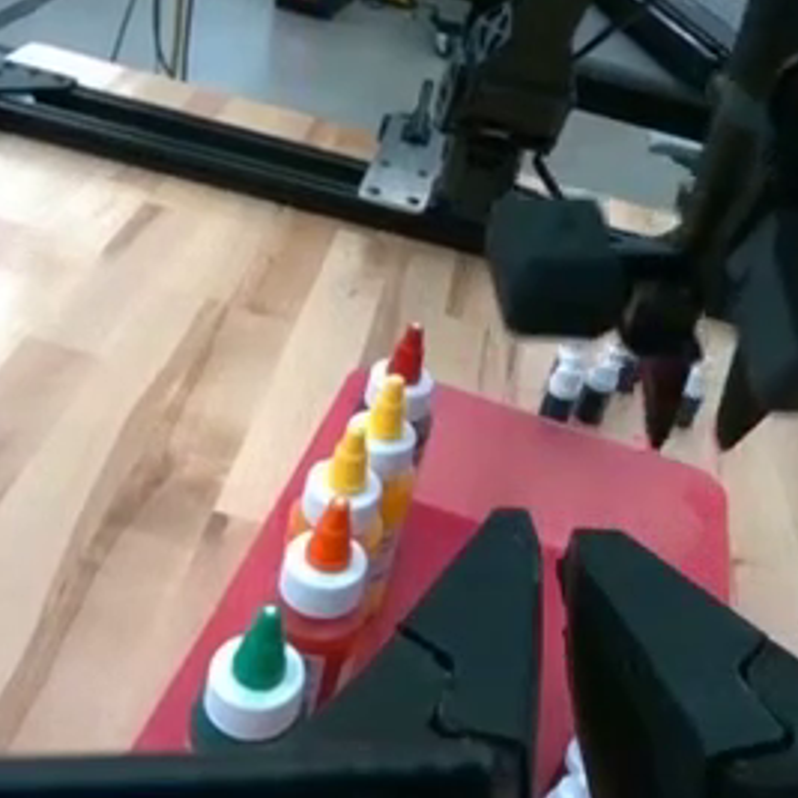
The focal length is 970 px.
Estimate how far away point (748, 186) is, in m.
0.302
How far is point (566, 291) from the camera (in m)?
0.316
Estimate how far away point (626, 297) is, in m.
0.334
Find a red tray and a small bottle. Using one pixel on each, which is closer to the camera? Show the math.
Red tray: at (509, 458), depth ≈ 52.1 cm
Small bottle: at (249, 703), depth ≈ 26.4 cm
Depths: 26.4 < 52.1
Closer to the camera: small bottle
